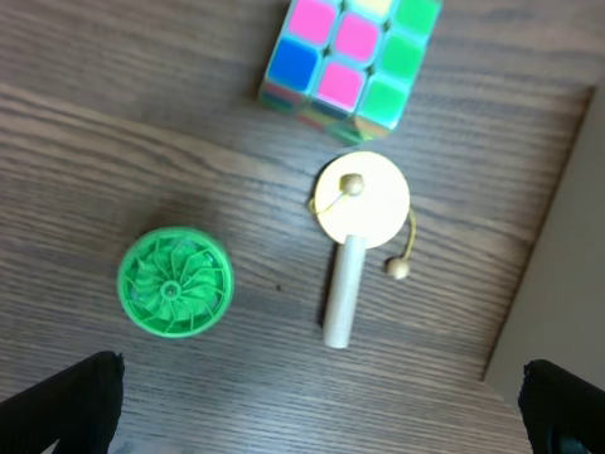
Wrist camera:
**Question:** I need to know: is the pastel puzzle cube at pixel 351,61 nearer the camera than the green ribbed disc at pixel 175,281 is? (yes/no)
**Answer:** Yes.

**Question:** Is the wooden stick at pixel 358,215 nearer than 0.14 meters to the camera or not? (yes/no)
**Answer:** No.

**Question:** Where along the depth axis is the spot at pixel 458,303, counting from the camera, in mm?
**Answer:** 235 millimeters.

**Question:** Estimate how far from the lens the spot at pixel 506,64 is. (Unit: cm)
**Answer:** 22.3 centimeters.

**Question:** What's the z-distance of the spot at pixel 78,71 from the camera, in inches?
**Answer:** 7.7 inches.

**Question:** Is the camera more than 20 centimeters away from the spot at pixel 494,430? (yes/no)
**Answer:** Yes.

